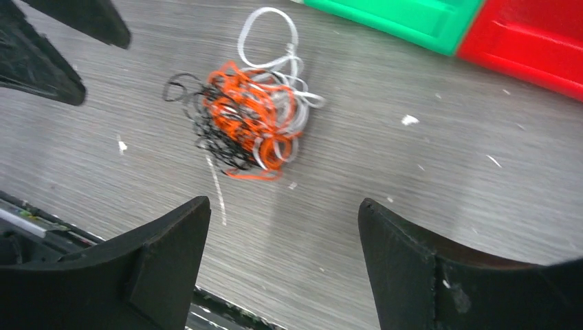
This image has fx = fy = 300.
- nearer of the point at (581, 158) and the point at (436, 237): the point at (436, 237)
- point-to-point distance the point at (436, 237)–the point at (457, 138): 6.1 inches
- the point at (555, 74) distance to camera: 6.9 inches
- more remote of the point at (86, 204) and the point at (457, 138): the point at (86, 204)
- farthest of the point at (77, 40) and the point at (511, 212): the point at (77, 40)
